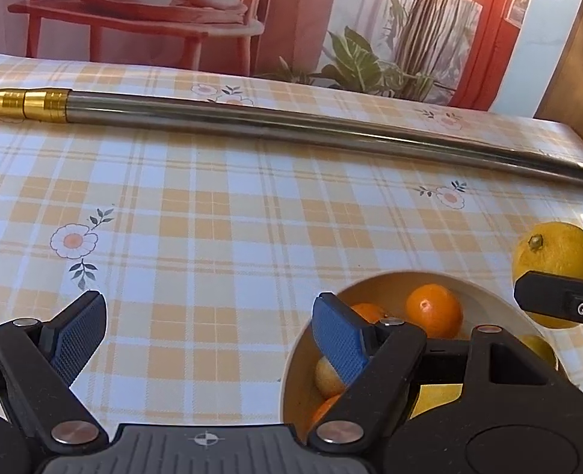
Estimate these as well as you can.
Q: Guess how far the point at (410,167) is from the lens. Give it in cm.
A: About 42.3 cm from the camera.
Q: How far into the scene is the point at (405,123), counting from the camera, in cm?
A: The point at (405,123) sits about 49.2 cm away.
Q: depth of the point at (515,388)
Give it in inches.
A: Around 2.9 in.
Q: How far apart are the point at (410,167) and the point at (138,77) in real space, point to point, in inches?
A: I get 11.7 in.
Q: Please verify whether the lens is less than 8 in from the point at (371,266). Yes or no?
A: No.
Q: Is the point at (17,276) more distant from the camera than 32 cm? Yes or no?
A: No.
